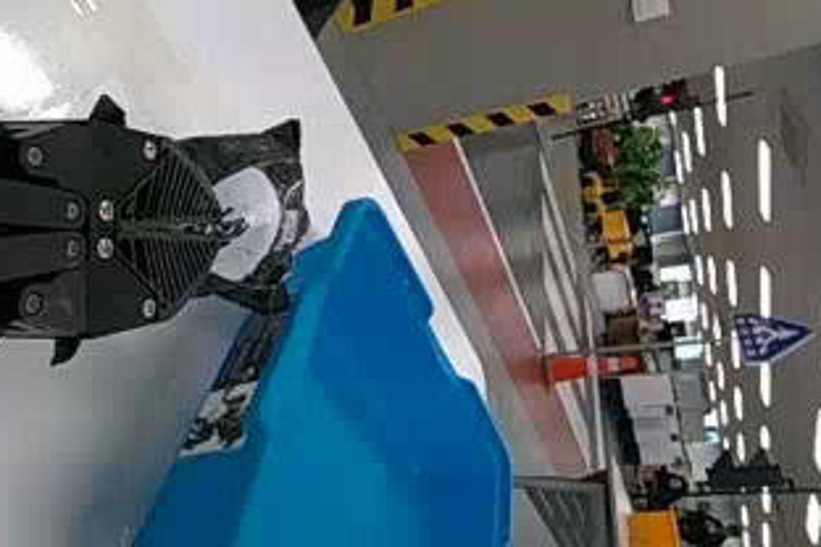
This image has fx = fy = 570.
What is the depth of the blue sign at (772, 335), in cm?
438.3
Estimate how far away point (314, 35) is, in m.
2.133
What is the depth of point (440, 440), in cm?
47.9
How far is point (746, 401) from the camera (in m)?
7.499
